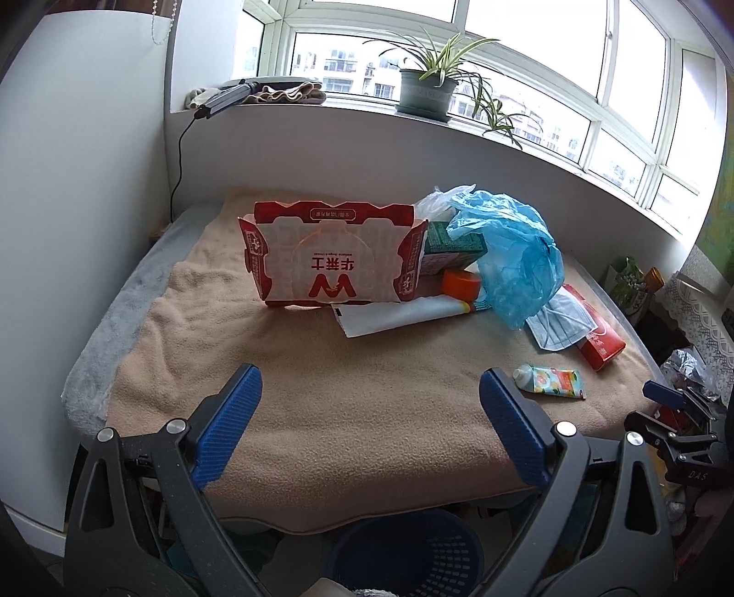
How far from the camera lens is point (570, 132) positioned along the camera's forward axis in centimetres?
108.0

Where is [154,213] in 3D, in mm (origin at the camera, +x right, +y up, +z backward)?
(-392, 143, -404)

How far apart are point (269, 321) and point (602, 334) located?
40.3 centimetres

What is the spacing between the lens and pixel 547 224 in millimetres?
531

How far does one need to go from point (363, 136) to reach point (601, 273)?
76.1 cm

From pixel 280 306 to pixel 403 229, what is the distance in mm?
140

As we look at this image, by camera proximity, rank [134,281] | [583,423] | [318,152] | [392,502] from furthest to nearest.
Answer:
[318,152] > [134,281] > [583,423] > [392,502]

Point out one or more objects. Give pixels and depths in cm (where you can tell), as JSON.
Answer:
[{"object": "printed tube", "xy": [551, 381], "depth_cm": 22.6}, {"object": "blue plastic bag", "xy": [514, 257], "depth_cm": 29.5}, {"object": "tan blanket", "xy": [321, 395], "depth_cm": 20.7}, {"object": "white wall panel", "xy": [83, 207]}, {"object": "red-and-white paper carton", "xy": [333, 255], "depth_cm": 23.6}, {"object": "white envelope", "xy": [399, 315], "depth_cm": 25.4}]

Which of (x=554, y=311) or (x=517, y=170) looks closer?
(x=554, y=311)

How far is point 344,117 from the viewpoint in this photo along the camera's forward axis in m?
0.400

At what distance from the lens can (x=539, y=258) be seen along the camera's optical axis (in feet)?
0.873

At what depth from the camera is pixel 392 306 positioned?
0.260 m

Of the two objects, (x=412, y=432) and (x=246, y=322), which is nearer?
(x=412, y=432)

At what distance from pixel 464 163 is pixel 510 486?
19.30 inches

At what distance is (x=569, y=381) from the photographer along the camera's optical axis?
0.231 m

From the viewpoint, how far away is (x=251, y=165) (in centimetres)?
43.6

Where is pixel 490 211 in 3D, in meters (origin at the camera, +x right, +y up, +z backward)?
(0.120, 0.076, -0.247)

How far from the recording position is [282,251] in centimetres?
23.1
